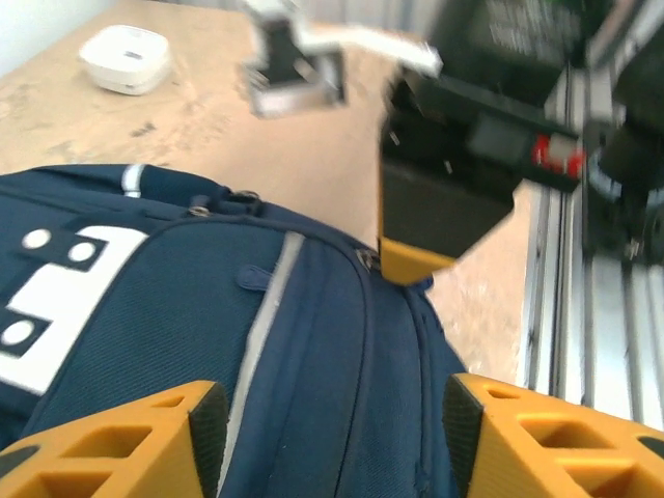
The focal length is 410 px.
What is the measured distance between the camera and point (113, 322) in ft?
0.75

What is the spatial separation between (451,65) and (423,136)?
0.03m

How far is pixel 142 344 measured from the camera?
0.722 feet

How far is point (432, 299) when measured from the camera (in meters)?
0.33

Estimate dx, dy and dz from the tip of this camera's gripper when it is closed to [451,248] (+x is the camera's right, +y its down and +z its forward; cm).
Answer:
(5.1, -3.5, 8.2)

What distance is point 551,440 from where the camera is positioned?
72 millimetres

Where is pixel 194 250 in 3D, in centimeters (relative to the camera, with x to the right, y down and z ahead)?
(-8.6, 0.1, 26.0)

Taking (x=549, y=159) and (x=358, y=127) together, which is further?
(x=358, y=127)

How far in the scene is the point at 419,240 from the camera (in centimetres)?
17.7

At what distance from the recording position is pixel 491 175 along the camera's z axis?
0.16 m

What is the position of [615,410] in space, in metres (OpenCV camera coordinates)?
(0.198, 0.111, 0.278)

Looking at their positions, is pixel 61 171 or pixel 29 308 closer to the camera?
pixel 29 308

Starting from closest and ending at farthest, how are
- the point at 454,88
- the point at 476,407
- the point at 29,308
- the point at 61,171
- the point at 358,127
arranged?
the point at 476,407 < the point at 454,88 < the point at 29,308 < the point at 61,171 < the point at 358,127

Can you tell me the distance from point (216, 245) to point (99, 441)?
198mm

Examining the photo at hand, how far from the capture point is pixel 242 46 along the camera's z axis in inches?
23.65

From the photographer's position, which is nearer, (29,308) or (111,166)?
(29,308)

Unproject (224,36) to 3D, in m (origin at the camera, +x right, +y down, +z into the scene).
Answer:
(-0.159, -0.326, 0.620)

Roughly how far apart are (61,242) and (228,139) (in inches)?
9.22

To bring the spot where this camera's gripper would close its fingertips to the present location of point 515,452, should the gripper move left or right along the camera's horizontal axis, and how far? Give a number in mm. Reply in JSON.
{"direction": "right", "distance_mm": 26}

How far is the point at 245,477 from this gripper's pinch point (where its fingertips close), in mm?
113

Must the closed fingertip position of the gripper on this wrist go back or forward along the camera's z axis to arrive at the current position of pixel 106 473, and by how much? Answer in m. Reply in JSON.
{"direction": "back", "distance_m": 0.036}

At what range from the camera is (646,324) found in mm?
316

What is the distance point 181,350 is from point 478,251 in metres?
0.26

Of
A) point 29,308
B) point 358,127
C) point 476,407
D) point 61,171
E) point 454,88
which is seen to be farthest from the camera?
point 358,127

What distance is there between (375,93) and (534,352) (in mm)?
359

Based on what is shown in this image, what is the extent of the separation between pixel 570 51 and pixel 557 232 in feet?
0.91

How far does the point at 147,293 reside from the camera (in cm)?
24.2
